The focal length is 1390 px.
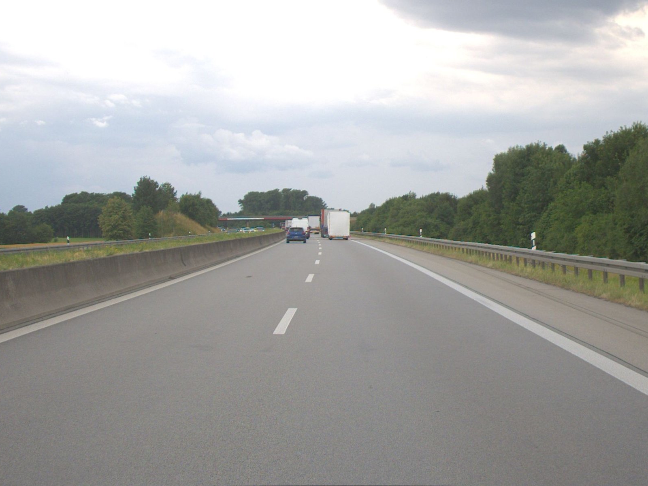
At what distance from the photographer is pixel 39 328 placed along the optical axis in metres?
19.6

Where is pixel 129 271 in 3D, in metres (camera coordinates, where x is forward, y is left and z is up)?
(31.18, 4.36, -0.62)

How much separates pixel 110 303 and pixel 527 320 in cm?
819

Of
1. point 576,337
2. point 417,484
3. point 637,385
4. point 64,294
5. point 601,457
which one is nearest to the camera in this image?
point 417,484

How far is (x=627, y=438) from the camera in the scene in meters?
9.79

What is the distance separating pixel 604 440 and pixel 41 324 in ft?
40.0

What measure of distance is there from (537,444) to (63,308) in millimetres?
14733

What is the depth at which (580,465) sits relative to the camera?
879 centimetres

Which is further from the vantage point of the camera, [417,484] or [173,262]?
[173,262]

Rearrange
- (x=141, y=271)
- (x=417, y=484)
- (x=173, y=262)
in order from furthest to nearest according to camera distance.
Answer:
(x=173, y=262) → (x=141, y=271) → (x=417, y=484)

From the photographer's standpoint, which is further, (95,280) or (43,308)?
(95,280)

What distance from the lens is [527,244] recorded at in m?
49.2

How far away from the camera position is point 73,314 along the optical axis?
897 inches

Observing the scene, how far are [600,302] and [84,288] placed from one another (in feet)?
31.8

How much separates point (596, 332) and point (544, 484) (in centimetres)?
1177

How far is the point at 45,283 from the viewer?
22.7 metres

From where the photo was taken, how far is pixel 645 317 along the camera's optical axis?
22288 millimetres

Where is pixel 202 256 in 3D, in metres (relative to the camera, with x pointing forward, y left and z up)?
(46.36, 4.07, -0.47)

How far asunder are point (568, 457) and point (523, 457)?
0.33 m

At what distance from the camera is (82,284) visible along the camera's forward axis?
25709mm

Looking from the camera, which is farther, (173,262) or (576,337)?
(173,262)

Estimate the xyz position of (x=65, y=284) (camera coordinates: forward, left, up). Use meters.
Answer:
(24.19, 4.51, -0.72)

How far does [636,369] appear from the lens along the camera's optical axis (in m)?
14.5
